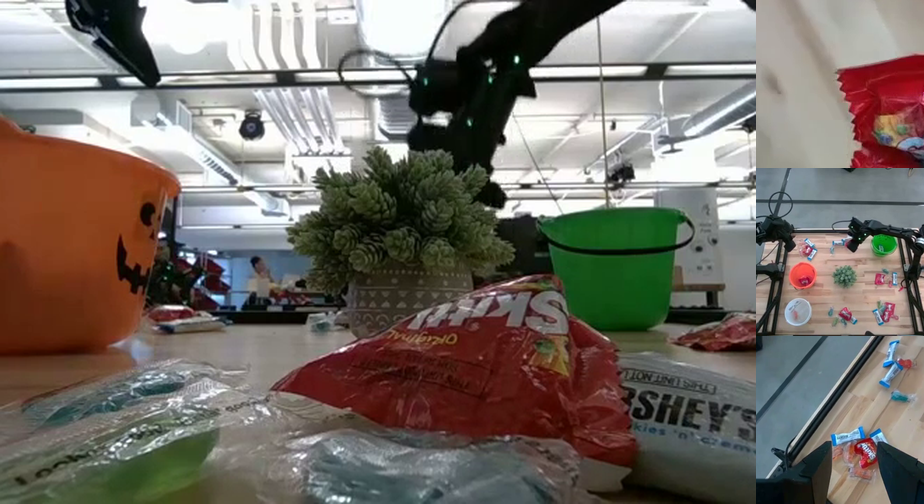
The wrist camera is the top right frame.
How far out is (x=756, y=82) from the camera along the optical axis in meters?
0.278

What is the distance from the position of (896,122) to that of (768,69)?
178mm

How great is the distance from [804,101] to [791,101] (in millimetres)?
10

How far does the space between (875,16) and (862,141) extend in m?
0.142

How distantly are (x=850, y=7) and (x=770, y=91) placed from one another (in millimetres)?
84

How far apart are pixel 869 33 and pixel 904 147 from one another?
0.142 m

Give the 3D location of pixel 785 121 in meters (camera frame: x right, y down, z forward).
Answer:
(-0.037, 0.027, 0.266)

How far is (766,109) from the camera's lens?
0.896ft

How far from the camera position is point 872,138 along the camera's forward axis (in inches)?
4.56

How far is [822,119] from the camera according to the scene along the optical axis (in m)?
0.253

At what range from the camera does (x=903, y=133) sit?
111mm

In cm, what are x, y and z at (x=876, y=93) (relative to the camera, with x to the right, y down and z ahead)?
(1.2, 0.3, 11.4)

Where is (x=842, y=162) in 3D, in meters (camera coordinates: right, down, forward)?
(0.002, 0.054, 0.244)

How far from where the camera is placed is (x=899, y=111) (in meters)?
0.111

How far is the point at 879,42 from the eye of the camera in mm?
240

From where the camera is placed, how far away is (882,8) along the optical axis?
0.240 metres

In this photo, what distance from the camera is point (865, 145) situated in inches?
4.60
